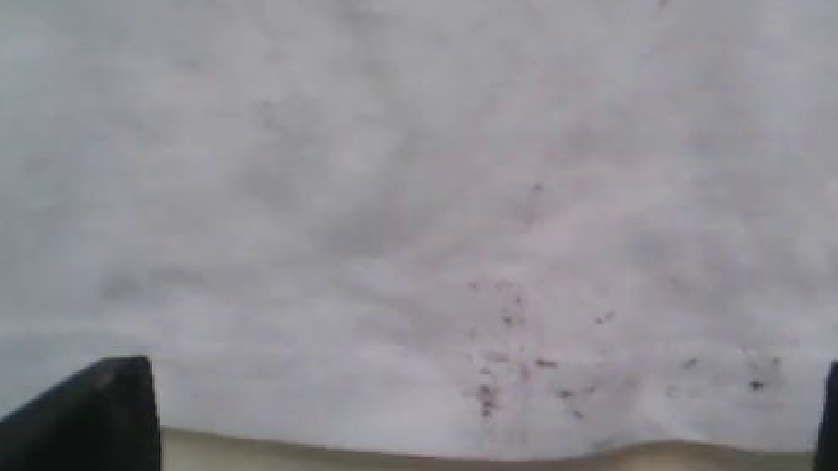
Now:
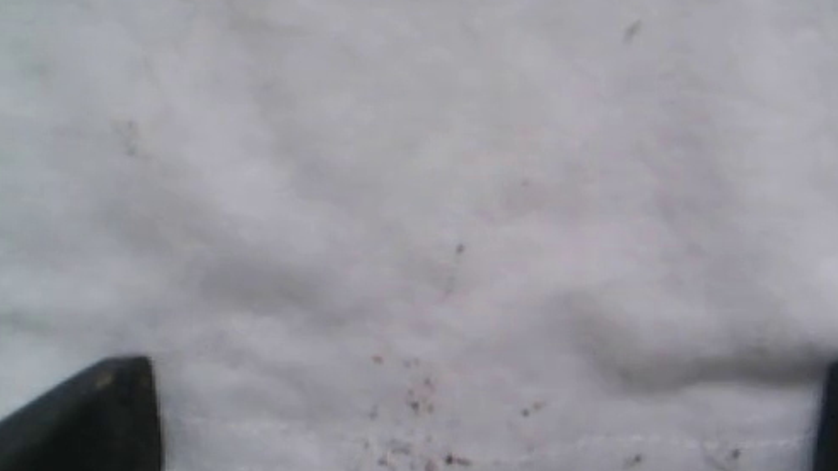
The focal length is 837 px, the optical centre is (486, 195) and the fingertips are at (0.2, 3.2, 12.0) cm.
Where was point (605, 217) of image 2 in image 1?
[653, 154]
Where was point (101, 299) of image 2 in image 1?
[247, 253]
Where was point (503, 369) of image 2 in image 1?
[579, 284]
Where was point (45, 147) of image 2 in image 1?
[198, 127]
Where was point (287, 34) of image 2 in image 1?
[387, 23]
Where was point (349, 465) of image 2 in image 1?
[456, 376]
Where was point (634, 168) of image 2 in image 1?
[670, 112]
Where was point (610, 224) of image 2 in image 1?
[657, 159]
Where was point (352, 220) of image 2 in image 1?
[447, 171]
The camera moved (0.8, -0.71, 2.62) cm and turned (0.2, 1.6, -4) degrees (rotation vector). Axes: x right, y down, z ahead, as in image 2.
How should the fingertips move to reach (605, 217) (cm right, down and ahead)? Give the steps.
Match in image 1: (653, 154)
Lens distortion: small
With the camera's turn undone = (653, 154) rotated by (-0.2, -1.6, 4) degrees = (631, 168)
Parallax in y = 168 - 217 = -49 px
Pixels from centre = 168 - 195 = -27 px
Depth = (focal length · move down - pixels from centre · move ahead) / parallax = (837 · (-0.71) - (-27) · 2.62) / (-49) = (-594.27 - (-70.74)) / (-49) = -523.53 / (-49) = 10.7 cm
Right of the camera = (x - centre x) · depth / focal length = (605 - 486) · 10.7 / 837 = 1.5 cm
Down from the camera = (y - centre y) · depth / focal length = (217 - 195) · 10.7 / 837 = 0.3 cm
From the fingertips = (right, down, depth) - fingertips = (1.5, 0.3, 10.7) - (0.2, 3.2, 12.0) = (1.3, -2.9, -1.3) cm
Would closing now pinch that exact spot? no
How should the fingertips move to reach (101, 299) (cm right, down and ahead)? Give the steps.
Match in image 1: (247, 253)
Lens distortion: small
With the camera's turn undone = (247, 253) rotated by (-0.2, -1.6, 4) degrees = (218, 239)
Parallax in x = 218 - 101 = 117 px
Pixels from centre = 218 - 486 = -268 px
Depth = (focal length · move right - pixels from centre · move ahead) / parallax = (837 · 0.8 - (-268) · 2.62) / 117 = (669.6 - (-702.16)) / 117 = 1371.76 / 117 = 11.7 cm
Right of the camera = (x - centre x) · depth / focal length = (101 - 486) · 11.7 / 837 = -5.4 cm
Down from the camera = (y - centre y) · depth / focal length = (299 - 195) · 11.7 / 837 = 1.5 cm
From the fingertips = (right, down, depth) - fingertips = (-5.4, 1.5, 11.7) - (0.2, 3.2, 12.0) = (-5.6, -1.7, -0.3) cm
Would closing now pinch that exact spot? no
